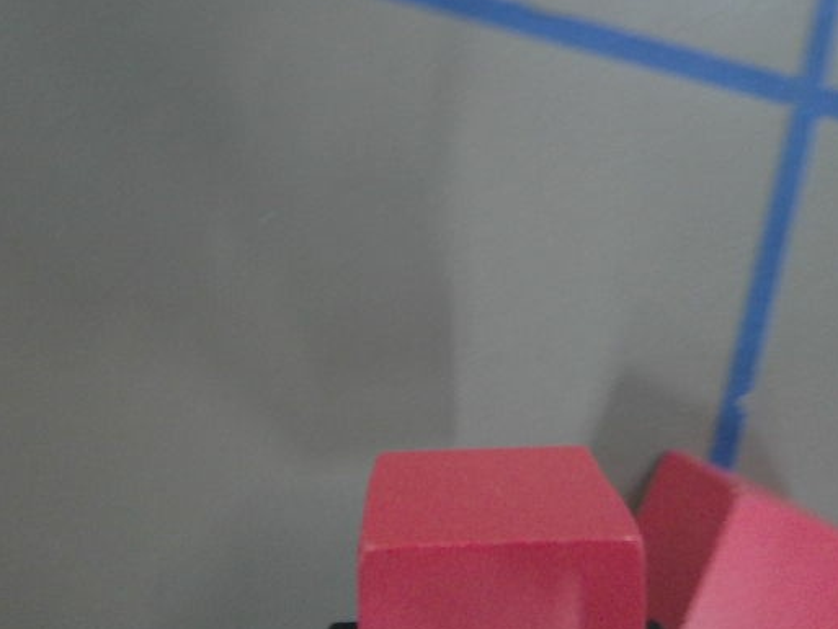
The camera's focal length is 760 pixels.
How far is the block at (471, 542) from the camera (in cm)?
13.9
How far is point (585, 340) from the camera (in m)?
0.26
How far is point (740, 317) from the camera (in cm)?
26.9
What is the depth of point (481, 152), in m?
0.26
